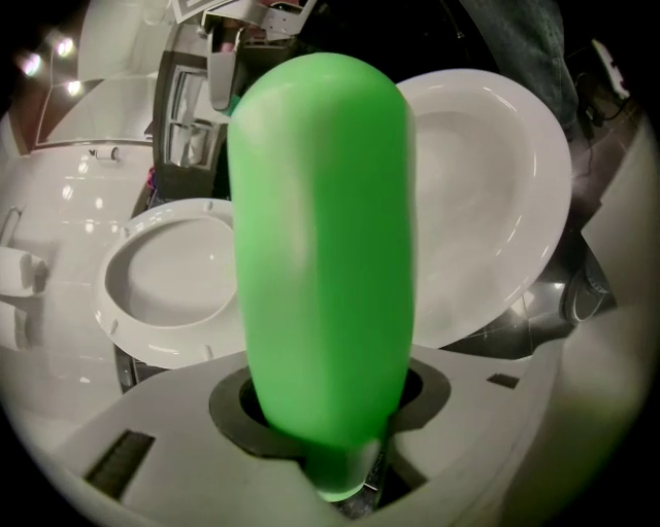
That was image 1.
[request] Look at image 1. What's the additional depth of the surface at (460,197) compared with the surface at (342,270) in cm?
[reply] 26.3 centimetres.
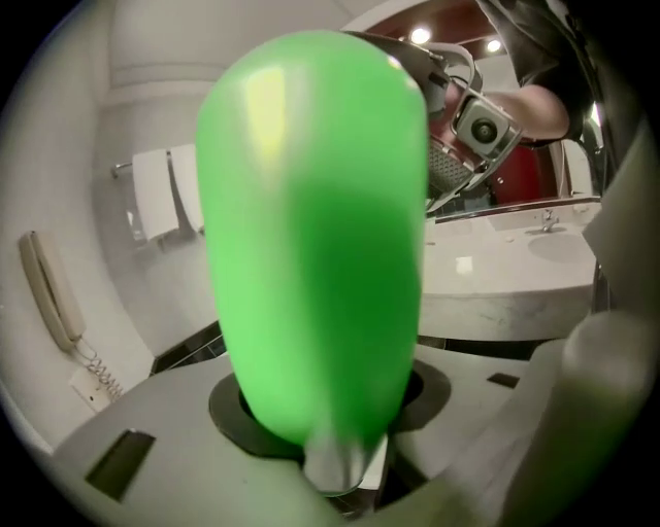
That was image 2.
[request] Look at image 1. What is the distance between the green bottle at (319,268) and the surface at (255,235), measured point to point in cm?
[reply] 2.3 centimetres.
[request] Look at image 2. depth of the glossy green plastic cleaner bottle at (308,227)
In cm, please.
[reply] 3.8 centimetres.
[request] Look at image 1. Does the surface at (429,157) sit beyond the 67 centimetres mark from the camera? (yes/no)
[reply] No.
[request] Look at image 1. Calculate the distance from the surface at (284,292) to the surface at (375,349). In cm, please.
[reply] 3.5 centimetres.
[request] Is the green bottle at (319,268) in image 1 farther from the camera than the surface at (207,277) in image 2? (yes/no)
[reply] No.
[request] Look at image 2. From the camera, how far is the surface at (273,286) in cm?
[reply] 4.0 centimetres.
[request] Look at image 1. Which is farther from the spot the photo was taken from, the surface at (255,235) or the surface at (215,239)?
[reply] The surface at (215,239).
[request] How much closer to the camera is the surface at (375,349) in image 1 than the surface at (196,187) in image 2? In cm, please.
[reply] 41.2 centimetres.
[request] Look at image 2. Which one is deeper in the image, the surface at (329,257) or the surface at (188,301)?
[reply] The surface at (188,301).
